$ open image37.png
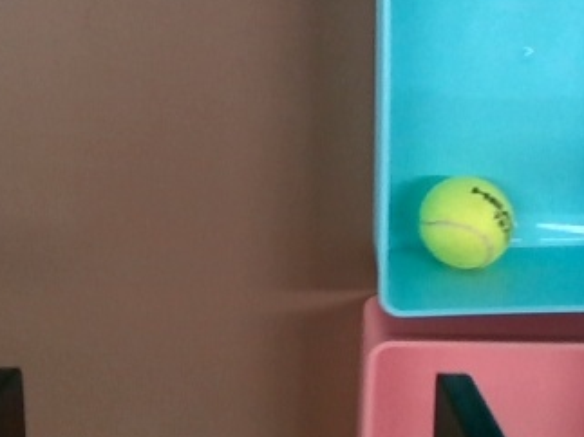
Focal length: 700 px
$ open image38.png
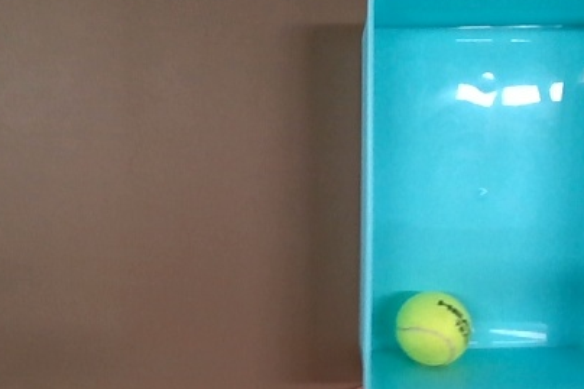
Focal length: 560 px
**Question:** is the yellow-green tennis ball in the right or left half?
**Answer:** right

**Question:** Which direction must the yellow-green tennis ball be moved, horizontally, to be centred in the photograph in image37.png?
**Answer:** left

